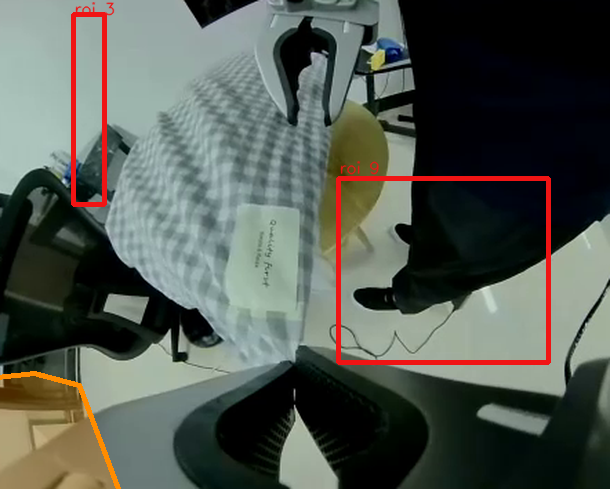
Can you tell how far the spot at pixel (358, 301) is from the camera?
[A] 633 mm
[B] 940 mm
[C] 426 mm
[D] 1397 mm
B
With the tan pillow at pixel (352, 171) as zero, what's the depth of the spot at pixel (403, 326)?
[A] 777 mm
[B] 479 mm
B
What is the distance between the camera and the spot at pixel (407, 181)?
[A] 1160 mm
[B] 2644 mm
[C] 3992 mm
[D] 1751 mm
A
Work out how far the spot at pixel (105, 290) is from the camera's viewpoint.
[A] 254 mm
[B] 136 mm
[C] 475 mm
C
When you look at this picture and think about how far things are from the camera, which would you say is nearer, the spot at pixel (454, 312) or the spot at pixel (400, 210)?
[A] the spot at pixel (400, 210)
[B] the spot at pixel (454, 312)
B
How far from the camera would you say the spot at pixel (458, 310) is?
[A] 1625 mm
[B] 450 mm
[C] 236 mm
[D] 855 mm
D
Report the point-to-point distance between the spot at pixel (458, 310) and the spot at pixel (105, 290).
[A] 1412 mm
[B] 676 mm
A
